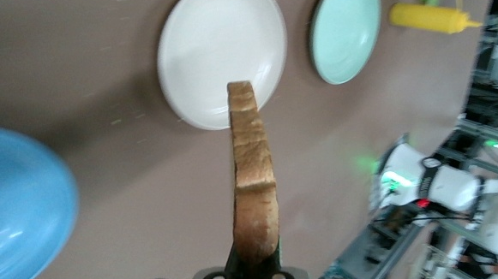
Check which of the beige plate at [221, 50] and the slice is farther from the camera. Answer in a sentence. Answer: Of the beige plate at [221, 50] and the slice, the one with the larger depth is the beige plate.
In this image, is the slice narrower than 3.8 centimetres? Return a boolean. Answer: true
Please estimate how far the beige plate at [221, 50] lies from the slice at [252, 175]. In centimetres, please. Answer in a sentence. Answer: The distance separating the beige plate at [221, 50] and the slice is roughly 33.5 centimetres.
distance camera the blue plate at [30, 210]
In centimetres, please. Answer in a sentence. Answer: The distance between the lens and the blue plate at [30, 210] is 34.2 centimetres.
